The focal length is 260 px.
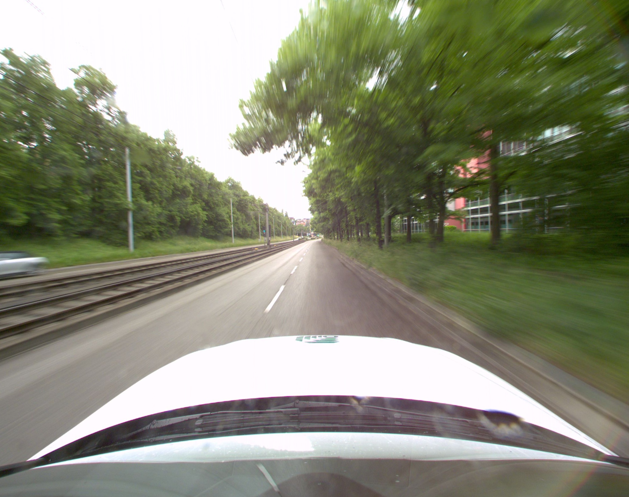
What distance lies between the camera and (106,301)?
21.3 feet

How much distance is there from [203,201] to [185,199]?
15368 mm

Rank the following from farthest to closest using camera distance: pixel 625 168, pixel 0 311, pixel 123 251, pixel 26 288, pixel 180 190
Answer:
pixel 180 190 → pixel 123 251 → pixel 625 168 → pixel 26 288 → pixel 0 311

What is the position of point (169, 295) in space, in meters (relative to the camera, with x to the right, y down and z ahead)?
(-4.07, 1.29, 7.40)

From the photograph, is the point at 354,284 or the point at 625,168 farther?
the point at 625,168

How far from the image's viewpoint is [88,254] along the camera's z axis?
21.5m

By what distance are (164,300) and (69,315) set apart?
1825 millimetres

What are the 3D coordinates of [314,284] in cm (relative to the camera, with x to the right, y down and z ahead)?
(0, 115, 858)

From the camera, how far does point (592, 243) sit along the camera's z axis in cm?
882

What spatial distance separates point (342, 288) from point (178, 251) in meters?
32.6

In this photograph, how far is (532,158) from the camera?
41.1ft

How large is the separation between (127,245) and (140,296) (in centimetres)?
2640

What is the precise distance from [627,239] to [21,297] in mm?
19976

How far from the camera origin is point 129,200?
26892 mm

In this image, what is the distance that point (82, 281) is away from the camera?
9924 mm

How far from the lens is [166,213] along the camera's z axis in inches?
1523

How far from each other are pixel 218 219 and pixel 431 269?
5494 centimetres

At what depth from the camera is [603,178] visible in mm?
10220

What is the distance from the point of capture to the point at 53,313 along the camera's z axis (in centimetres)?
516

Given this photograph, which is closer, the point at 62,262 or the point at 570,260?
the point at 570,260

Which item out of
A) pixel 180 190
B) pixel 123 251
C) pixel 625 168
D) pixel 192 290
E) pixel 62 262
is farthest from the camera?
pixel 180 190

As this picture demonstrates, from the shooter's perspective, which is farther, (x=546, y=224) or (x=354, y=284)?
(x=546, y=224)

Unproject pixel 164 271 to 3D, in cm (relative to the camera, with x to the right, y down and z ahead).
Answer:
(-753, 111, 1312)
